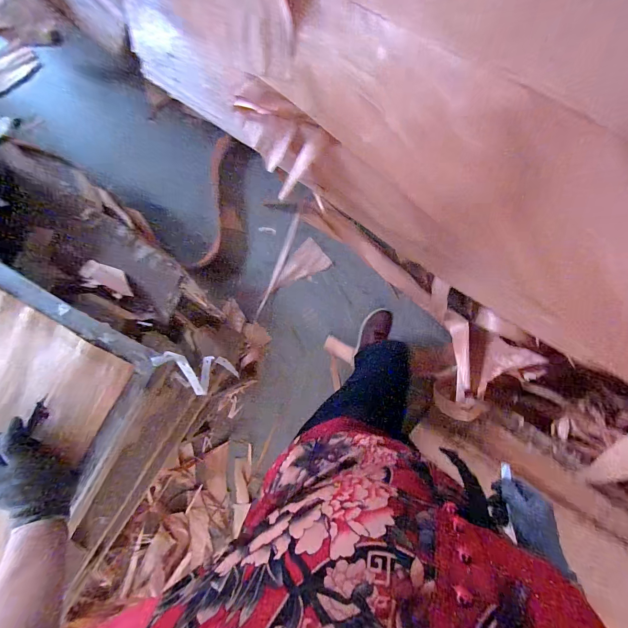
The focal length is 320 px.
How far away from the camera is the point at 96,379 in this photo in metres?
0.441

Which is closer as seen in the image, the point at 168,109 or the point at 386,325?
the point at 386,325

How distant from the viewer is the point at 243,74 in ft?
2.718

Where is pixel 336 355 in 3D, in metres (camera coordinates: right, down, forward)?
(0.088, 0.155, 1.172)

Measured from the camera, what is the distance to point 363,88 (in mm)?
775

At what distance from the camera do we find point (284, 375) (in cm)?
121.8

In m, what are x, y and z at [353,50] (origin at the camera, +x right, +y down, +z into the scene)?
(0.095, -0.612, 0.737)

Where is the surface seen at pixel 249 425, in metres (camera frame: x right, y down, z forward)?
(-0.247, 0.433, 1.232)

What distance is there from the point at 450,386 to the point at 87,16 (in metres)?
1.692

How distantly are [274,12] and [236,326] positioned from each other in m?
0.910

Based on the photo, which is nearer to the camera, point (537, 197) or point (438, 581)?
point (438, 581)

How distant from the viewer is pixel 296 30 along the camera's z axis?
0.767 metres

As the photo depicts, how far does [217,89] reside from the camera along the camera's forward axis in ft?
2.941

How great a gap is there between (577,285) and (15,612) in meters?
1.203

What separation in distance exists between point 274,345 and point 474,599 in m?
1.064

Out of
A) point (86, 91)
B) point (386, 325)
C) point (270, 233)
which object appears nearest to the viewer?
point (386, 325)

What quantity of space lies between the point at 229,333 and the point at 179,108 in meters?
0.900

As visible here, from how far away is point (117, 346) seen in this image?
1.439 ft

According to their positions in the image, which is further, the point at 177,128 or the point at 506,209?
the point at 177,128

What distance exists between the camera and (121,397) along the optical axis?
0.447 m

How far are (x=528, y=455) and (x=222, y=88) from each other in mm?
1293

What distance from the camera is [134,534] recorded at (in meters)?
1.213

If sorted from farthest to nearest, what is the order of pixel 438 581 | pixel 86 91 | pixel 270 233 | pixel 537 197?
pixel 86 91 > pixel 270 233 > pixel 537 197 > pixel 438 581
